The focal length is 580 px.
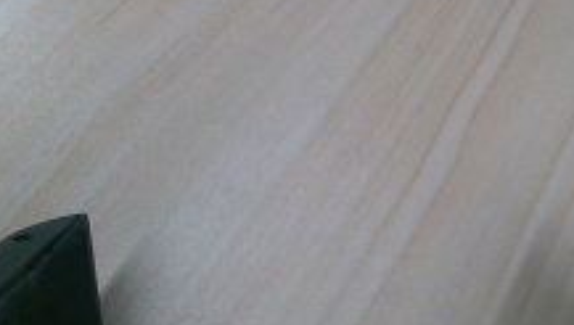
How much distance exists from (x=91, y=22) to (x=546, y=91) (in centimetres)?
10.5

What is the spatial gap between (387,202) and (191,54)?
0.184ft

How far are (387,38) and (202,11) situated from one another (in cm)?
4.4

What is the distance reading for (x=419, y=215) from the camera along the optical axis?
0.112 m

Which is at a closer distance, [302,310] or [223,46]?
[302,310]

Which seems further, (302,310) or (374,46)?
(374,46)

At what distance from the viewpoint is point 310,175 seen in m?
0.116

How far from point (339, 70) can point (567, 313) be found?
2.69 inches

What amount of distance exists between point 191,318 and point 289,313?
0.017 meters

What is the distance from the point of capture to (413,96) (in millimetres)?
127

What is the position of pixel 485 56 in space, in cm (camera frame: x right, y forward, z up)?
(4.6, 13.3, 2.4)

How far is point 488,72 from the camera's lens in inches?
5.13

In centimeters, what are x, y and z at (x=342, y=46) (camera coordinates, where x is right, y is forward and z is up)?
(1.3, 13.4, 2.7)

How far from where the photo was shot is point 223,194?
0.114 meters

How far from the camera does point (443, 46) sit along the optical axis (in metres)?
0.134

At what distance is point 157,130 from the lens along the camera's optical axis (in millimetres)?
122

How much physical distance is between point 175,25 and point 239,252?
6.0 cm

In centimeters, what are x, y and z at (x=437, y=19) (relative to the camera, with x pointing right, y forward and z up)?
(3.6, 13.9, 3.4)

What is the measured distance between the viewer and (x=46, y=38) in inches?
5.31

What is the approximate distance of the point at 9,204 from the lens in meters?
0.112

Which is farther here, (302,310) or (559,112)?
(559,112)
